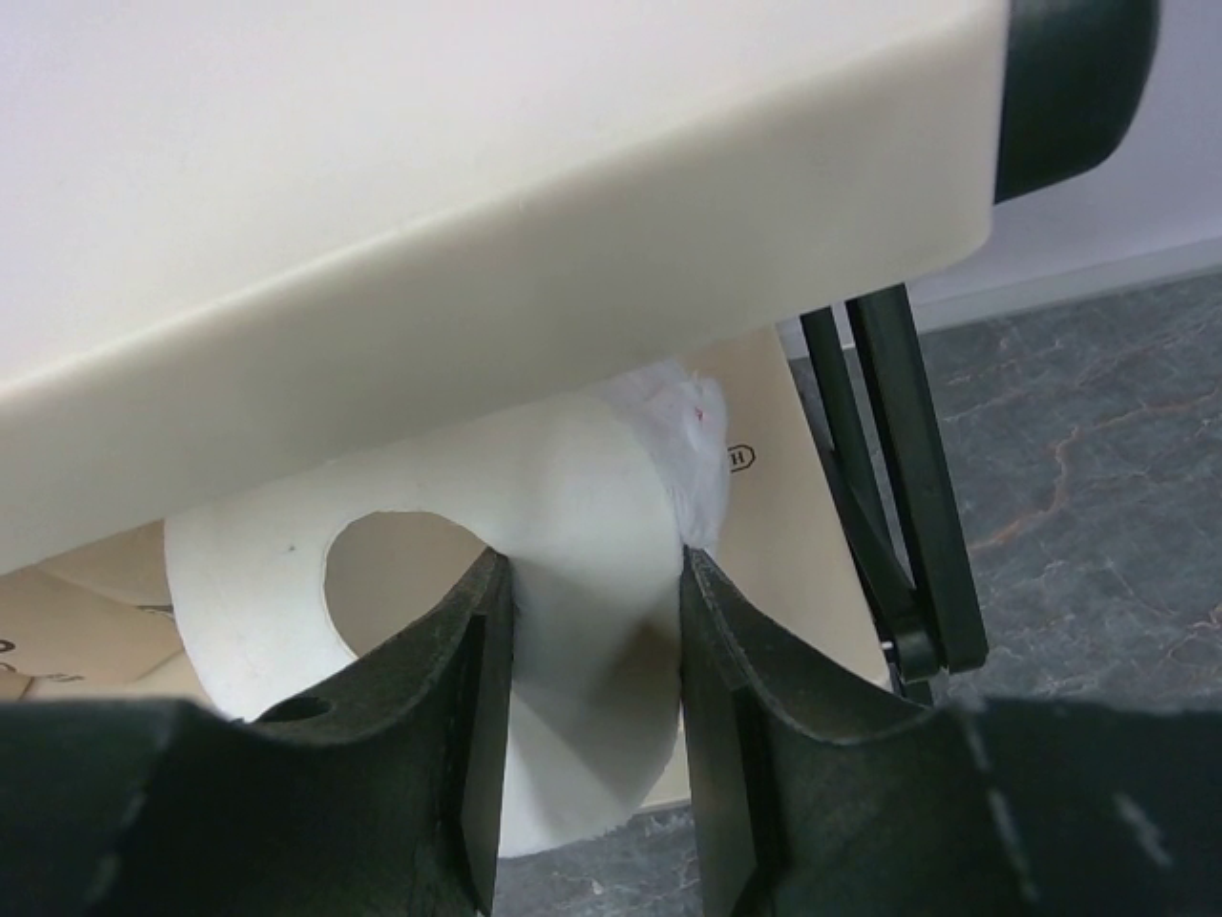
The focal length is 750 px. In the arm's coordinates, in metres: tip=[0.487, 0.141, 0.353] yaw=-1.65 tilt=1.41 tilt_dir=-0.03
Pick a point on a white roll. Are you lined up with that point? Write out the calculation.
White roll: pixel (554, 482)
Where the gripper would land, going straight down: (598, 564)
Error right in the picture ≈ 0.001 m
Error up in the picture ≈ 0.006 m
Picture right, in the arm's axes = (cos(yaw), sin(yaw)) = (cos(-1.65), sin(-1.65)) = (-0.079, -0.997)
Picture up, in the arm's axes = (-sin(yaw), cos(yaw)) = (0.997, -0.079)
Move = error right × picture right + error up × picture up = 0.001 × (-0.079, -0.997) + 0.006 × (0.997, -0.079) = (0.006, -0.001) m
Target = tip + move = (0.487, 0.141) + (0.006, -0.001) = (0.493, 0.140) m
Distance to move = √(0.006² + (-0.001)²) = 0.006 m
Lined up (within 0.02 m)? 0.006 < 0.02, so yes
